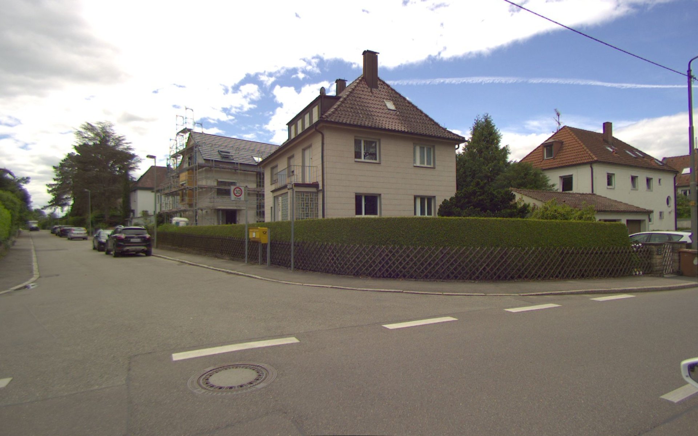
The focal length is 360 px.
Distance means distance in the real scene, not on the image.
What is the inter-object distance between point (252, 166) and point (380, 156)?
22.5 m

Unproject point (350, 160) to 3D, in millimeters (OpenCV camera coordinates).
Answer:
(-72, -2950, 18204)

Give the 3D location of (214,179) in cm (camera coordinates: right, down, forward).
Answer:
(-1390, -399, 3631)

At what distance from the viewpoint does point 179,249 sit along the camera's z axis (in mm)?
21546

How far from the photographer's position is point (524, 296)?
8491 millimetres

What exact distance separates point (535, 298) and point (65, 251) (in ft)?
85.3

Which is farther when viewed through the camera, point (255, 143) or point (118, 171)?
point (118, 171)

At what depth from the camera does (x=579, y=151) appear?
29672 millimetres

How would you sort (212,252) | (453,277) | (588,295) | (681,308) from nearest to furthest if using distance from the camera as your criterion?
(681,308)
(588,295)
(453,277)
(212,252)

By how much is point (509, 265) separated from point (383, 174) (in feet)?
32.5

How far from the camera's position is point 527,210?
1953 cm

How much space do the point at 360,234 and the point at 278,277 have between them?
285 cm

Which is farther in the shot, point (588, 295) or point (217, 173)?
point (217, 173)

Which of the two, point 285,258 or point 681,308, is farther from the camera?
point 285,258

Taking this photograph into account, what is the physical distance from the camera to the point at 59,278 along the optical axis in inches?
452

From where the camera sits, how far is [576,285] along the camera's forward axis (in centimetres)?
935

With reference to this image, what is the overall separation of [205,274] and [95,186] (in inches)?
2254

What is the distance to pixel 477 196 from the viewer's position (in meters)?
16.5

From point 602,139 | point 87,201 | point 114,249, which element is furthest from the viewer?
point 87,201

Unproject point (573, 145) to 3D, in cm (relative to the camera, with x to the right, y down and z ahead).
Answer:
(1908, -623, 3077)

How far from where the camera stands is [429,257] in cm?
1050

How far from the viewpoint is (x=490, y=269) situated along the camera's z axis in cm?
1044

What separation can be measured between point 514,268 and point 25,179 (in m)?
66.6
